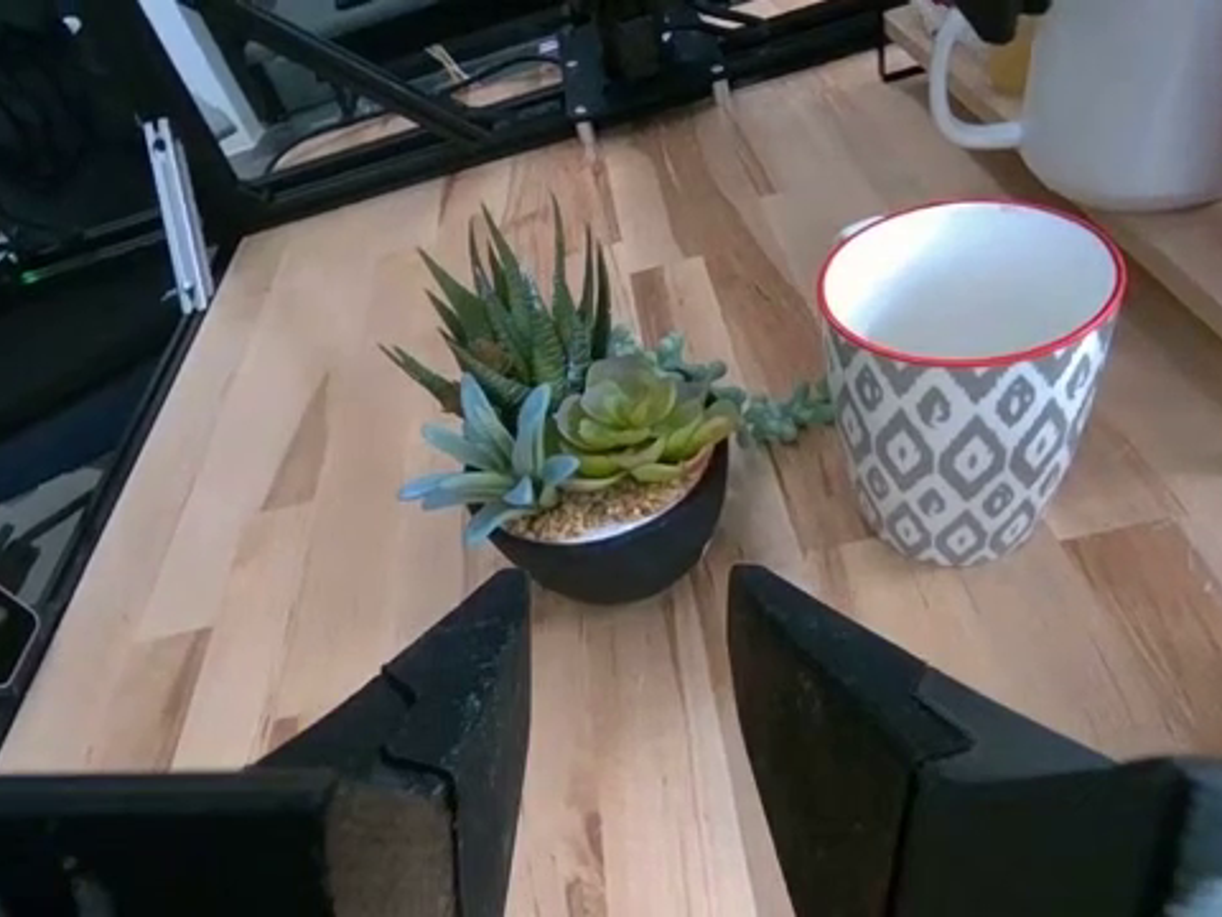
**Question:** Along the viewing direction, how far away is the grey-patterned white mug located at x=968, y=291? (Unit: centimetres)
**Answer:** 28.2 centimetres.

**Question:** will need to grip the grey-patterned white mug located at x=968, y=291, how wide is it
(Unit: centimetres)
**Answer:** About 7.9 centimetres, judging by the image.

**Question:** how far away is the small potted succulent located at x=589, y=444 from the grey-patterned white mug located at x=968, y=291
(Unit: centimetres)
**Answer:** The distance is about 14.0 centimetres.

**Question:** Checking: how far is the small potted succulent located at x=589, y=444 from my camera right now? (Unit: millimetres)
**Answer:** Close to 282 millimetres.

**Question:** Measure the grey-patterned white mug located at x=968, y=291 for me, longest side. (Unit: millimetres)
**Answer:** Around 122 millimetres long.

